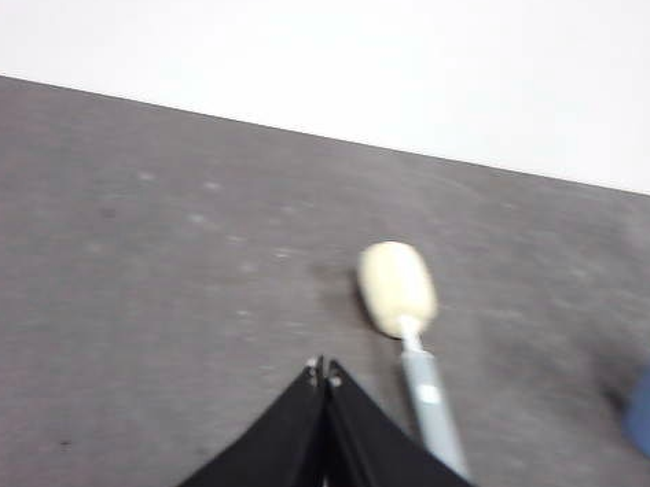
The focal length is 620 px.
**Question:** Is the point at x=428, y=56 nearer the camera than the cup brush at x=411, y=336, or is it the reverse?
**Answer:** The cup brush at x=411, y=336

**Question:** Give the depth of the point at x=256, y=181 relative to the camera. Use inches.
**Answer:** About 26.1 inches

**Question:** Distance from camera: which is greater, the point at x=282, y=473 or the point at x=234, y=82?
**Answer:** The point at x=234, y=82

**Question:** distance camera the point at x=419, y=471
Use inches.
**Answer:** About 3.4 inches

**Question:** Who's farther from the camera here, the point at x=551, y=157 or the point at x=628, y=483?
**Answer:** The point at x=551, y=157

**Question:** How far apart, point to point, are the point at x=628, y=483 and the cup brush at x=411, y=336, in inches?
**Answer:** About 6.9 inches

